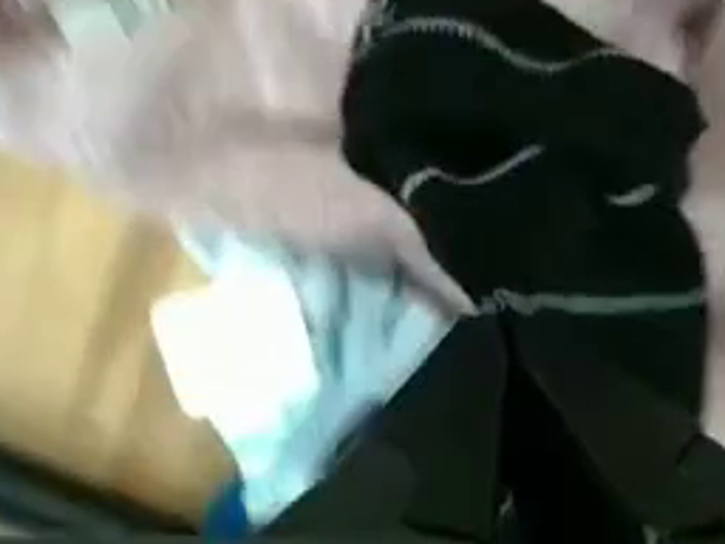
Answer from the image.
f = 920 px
Looking through the camera, pixel 109,213 is about 32.4 cm away.
Looking at pixel 233,202 and pixel 683,60, the camera sits closer to pixel 683,60.
Behind pixel 244,128, at a greater camera distance, sits pixel 126,276, by 7.5 cm.
Of pixel 259,471 and pixel 60,117, the one nearer the lens is pixel 60,117.
Pixel 244,128 lies at a distance from pixel 259,471 of about 10.7 cm.
